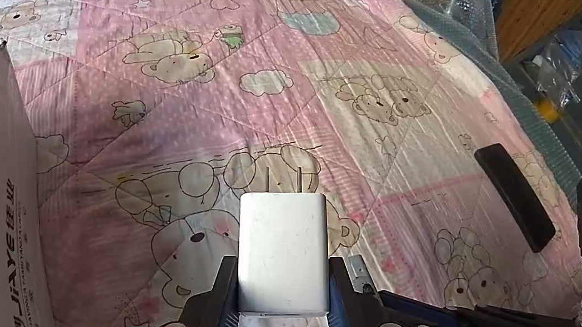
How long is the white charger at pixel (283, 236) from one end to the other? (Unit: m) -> 0.041 meters
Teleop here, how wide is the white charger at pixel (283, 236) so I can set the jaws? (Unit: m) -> 0.029 meters
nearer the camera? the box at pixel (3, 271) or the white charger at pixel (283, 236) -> the white charger
